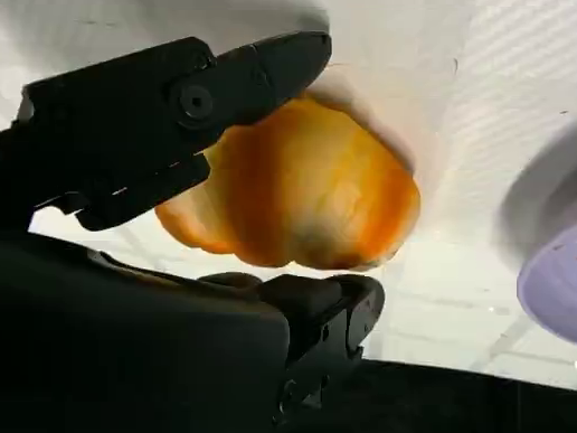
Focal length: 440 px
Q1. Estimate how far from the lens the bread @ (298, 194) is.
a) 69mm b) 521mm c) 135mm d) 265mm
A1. c)

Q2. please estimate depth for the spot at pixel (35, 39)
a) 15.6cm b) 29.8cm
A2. a)

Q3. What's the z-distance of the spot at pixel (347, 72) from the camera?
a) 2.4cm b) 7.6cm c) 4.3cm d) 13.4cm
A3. d)

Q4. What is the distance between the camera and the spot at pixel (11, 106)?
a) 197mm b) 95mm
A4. a)

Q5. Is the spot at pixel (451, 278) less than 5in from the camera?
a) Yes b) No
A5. b)

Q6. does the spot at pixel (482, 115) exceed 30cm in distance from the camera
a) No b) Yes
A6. a)

